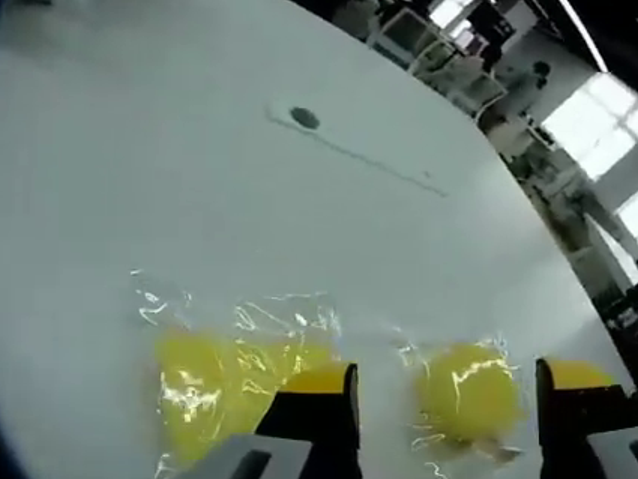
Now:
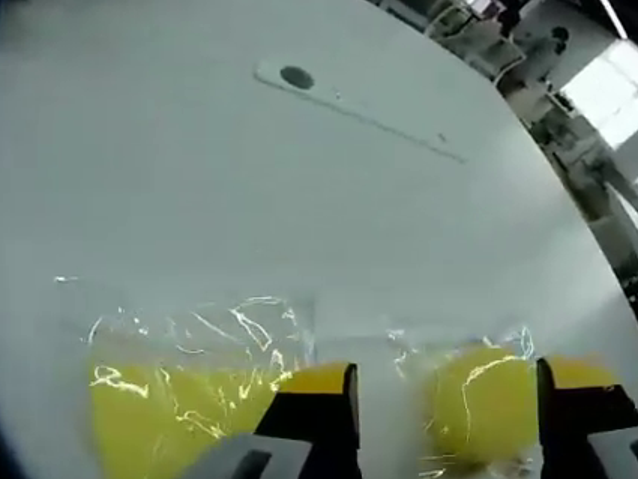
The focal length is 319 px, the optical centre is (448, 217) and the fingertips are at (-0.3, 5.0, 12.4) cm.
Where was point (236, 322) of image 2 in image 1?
[278, 312]
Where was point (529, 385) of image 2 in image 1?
[512, 383]
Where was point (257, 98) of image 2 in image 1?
[268, 133]
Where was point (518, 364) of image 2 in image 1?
[500, 365]
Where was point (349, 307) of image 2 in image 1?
[363, 307]
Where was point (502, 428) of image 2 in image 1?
[488, 417]
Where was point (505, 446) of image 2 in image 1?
[489, 430]
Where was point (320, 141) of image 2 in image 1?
[326, 175]
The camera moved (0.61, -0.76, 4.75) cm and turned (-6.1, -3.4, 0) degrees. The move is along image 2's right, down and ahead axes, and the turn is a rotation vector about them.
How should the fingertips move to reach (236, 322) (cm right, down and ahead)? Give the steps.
Match in image 1: (278, 312)
Lens distortion: too large to triangulate
Estimated depth ≈ 13.0 cm
Right of the camera ≈ -10.8 cm
Down from the camera ≈ 5.3 cm
Offset = (right, down, depth) − fingertips = (-10.8, 5.3, 13.0) − (-0.3, 5.0, 12.4) = (-10.5, 0.3, 0.6) cm
If I closed now, would that point be between the fingertips? no
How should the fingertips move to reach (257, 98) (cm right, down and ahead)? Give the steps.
Match in image 1: (268, 133)
Lens distortion: too large to triangulate
Estimated depth ≈ 23.2 cm
Right of the camera ≈ -17.0 cm
Down from the camera ≈ -10.6 cm
Offset = (right, down, depth) − fingertips = (-17.0, -10.6, 23.2) − (-0.3, 5.0, 12.4) = (-16.7, -15.6, 10.8) cm
If I closed now, would that point be between the fingertips? no
